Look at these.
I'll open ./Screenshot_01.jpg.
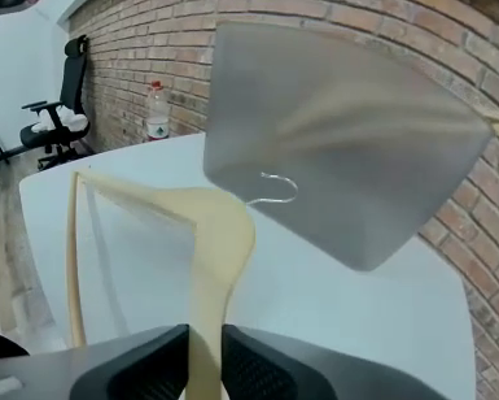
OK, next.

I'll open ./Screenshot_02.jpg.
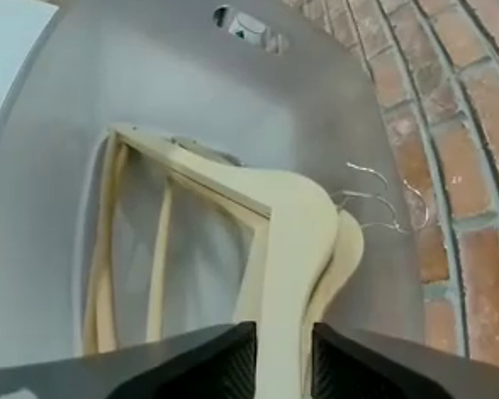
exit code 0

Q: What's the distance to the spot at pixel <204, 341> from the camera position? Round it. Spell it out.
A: eight centimetres
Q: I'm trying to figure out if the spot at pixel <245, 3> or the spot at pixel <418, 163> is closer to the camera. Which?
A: the spot at pixel <245, 3>
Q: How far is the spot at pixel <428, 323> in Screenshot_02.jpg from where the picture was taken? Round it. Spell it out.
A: twenty-two centimetres
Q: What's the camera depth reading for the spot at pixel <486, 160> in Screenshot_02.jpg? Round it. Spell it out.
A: twenty centimetres
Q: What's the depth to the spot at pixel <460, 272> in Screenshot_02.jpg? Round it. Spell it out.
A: twenty centimetres
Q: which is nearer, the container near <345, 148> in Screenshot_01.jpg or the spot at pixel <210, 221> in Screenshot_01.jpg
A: the spot at pixel <210, 221> in Screenshot_01.jpg
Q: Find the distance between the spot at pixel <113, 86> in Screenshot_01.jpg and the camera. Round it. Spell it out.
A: one hundred one centimetres
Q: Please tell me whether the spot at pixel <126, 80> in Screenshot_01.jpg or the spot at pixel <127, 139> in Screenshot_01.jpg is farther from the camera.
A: the spot at pixel <127, 139> in Screenshot_01.jpg
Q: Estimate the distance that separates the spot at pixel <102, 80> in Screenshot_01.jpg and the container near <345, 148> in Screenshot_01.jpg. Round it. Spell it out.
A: one hundred sixty-two centimetres
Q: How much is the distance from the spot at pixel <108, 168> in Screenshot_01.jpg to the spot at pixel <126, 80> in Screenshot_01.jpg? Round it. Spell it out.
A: ninety-eight centimetres
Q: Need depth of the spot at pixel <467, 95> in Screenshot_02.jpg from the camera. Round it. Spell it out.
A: twenty-two centimetres
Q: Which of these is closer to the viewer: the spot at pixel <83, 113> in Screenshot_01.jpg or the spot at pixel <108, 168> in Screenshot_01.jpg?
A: the spot at pixel <108, 168> in Screenshot_01.jpg
